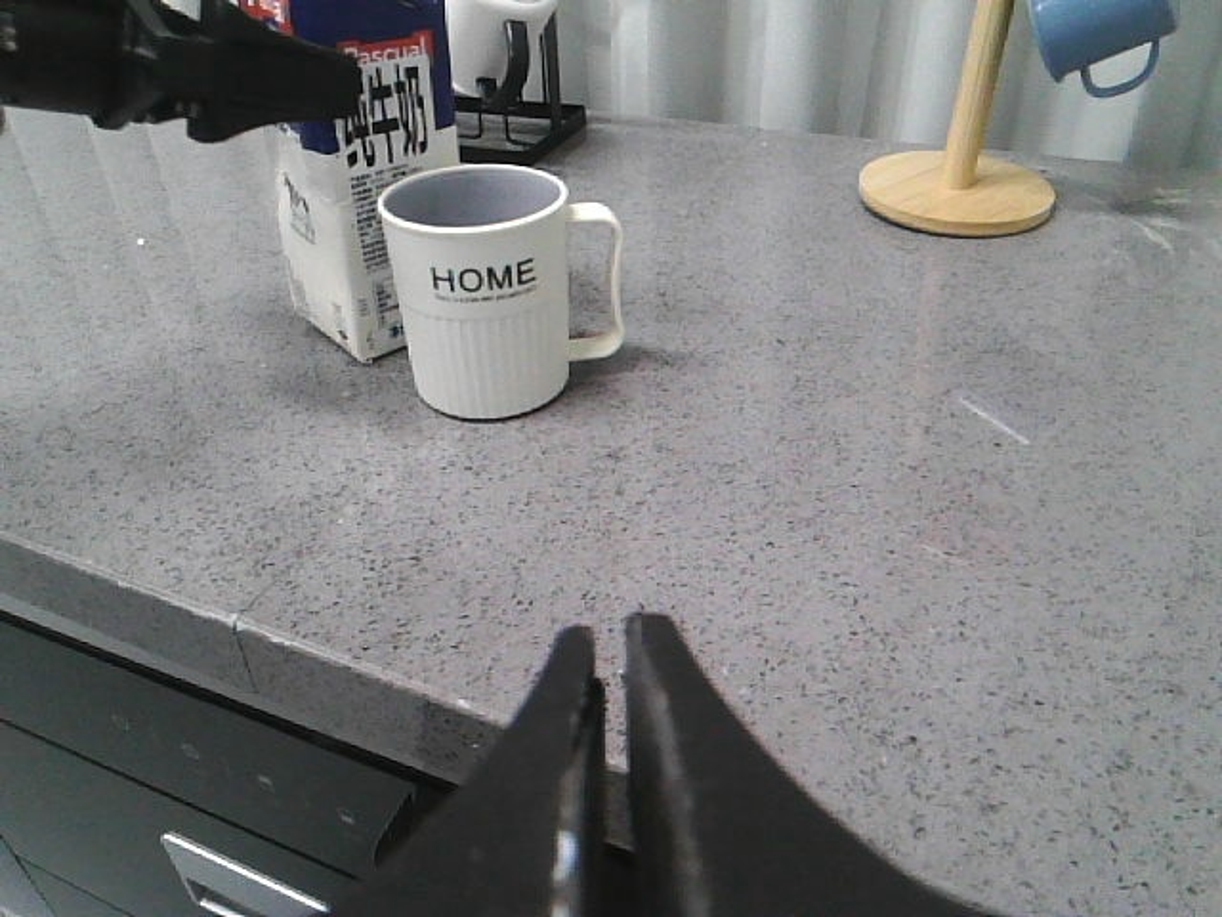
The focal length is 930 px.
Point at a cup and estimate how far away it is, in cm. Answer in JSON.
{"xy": [491, 285], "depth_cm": 36.8}
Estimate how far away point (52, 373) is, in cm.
48.1
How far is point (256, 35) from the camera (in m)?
0.35
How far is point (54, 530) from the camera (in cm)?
36.7
